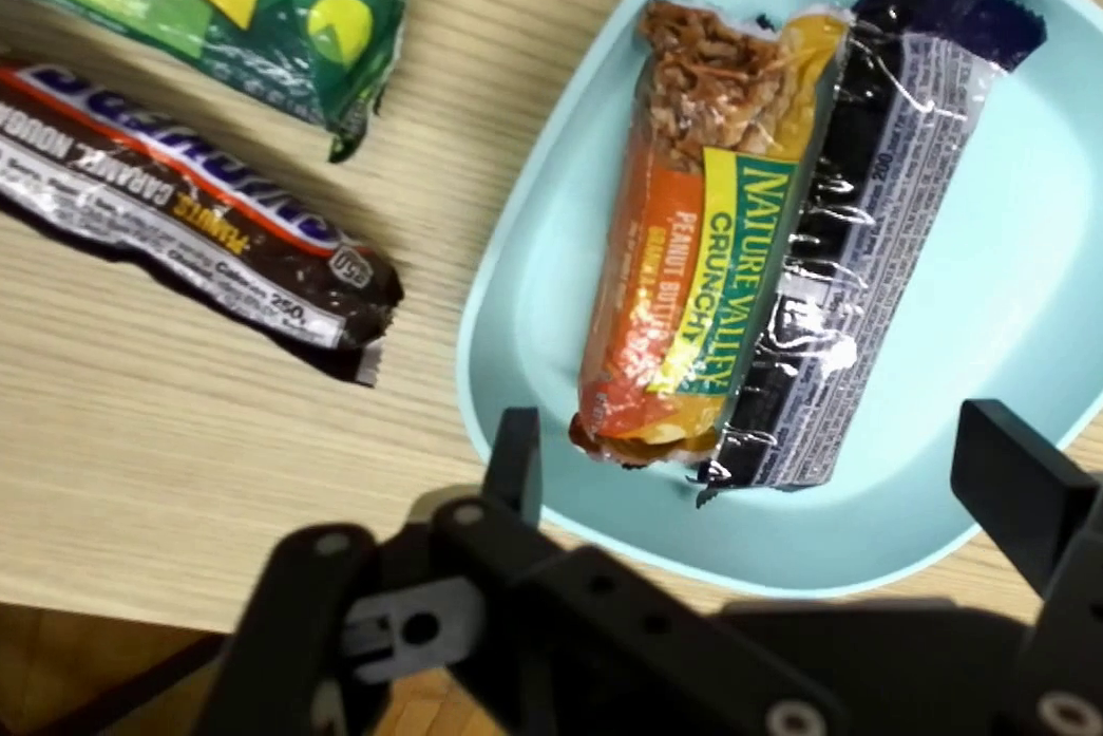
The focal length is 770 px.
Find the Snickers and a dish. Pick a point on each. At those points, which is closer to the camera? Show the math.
Snickers: pixel (154, 208), depth ≈ 18.3 cm
Dish: pixel (1061, 219), depth ≈ 23.3 cm
Comparison: 18.3 < 23.3
Closer to the camera: Snickers
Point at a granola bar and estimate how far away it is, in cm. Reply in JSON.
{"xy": [707, 261], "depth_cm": 19.3}
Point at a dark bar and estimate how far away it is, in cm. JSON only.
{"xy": [860, 251], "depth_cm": 20.0}
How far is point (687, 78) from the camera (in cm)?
17.7
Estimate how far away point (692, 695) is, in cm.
7.2
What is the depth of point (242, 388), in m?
0.23
